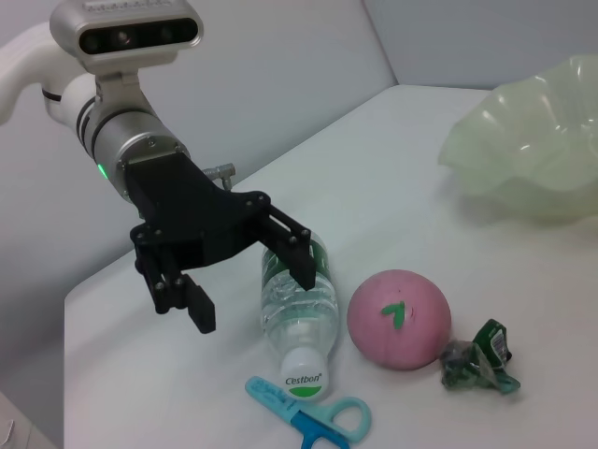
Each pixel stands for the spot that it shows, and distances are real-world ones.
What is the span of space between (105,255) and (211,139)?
23.5cm

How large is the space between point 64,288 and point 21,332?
0.08 meters

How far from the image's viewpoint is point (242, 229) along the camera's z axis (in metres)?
0.36

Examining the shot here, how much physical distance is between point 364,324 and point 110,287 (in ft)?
1.57

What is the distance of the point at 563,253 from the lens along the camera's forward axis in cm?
40.9

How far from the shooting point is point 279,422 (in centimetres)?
39.4

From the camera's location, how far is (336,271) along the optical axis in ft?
1.72

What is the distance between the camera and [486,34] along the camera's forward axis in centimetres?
66.8

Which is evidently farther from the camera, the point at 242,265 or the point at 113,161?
the point at 242,265

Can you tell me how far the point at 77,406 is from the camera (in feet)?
1.76

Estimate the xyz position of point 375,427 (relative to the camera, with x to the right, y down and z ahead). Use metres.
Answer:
(0.043, 0.125, 0.354)

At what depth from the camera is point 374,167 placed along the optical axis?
68.1cm

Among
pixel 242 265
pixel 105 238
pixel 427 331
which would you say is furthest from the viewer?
pixel 105 238

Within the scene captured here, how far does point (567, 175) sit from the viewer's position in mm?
482

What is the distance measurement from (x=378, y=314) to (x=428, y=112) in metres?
0.45

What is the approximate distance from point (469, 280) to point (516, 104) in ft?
0.69

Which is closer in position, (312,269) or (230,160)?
(312,269)

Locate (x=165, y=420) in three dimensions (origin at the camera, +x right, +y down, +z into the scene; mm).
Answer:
(-111, 155, 456)

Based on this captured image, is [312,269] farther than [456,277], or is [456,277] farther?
[456,277]

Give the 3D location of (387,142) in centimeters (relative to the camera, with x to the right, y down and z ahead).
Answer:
(10.6, -10.7, 73.0)

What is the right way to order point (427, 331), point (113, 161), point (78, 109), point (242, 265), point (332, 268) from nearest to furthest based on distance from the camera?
1. point (427, 331)
2. point (113, 161)
3. point (78, 109)
4. point (332, 268)
5. point (242, 265)

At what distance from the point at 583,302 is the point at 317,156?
49.2 centimetres

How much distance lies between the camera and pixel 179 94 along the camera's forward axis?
833mm
